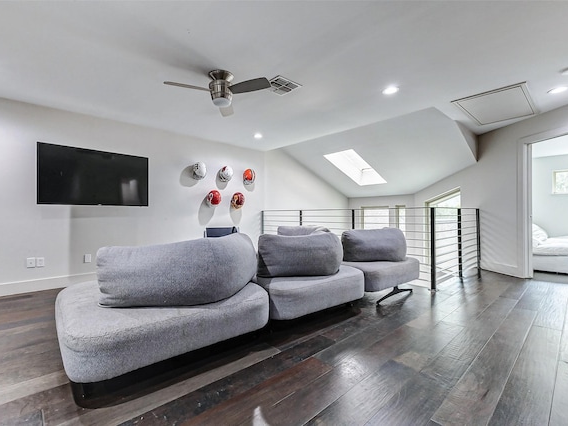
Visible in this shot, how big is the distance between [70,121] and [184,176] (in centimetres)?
170

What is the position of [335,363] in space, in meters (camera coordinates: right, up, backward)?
(0.32, -0.95, -1.71)

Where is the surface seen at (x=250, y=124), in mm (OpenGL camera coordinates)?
(-529, 1378, -4191)

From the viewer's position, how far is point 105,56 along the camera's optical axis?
2.32 meters

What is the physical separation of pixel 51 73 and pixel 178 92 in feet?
3.85

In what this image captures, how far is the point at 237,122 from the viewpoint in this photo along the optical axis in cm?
410

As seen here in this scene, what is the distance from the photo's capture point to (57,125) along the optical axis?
346 cm

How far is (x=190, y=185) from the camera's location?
473cm

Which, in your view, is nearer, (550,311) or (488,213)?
(550,311)

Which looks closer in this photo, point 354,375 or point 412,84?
point 354,375

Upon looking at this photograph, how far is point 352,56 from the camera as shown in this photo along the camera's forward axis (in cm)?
243

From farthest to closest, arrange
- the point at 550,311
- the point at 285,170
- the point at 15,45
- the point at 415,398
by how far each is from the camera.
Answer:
1. the point at 285,170
2. the point at 550,311
3. the point at 15,45
4. the point at 415,398

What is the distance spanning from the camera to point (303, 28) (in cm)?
205

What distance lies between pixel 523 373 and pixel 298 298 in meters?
1.40

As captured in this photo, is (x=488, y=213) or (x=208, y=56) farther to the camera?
(x=488, y=213)

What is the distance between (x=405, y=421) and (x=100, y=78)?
12.0 ft

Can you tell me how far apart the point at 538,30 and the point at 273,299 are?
2.88m

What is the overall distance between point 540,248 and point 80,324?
602 centimetres

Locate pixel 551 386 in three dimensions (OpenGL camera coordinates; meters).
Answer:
(1.45, -0.95, -1.52)

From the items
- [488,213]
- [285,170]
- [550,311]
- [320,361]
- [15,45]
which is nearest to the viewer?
[320,361]

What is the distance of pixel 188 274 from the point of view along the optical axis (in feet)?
5.09

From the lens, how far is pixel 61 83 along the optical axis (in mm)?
2768

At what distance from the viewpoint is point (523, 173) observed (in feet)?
13.5
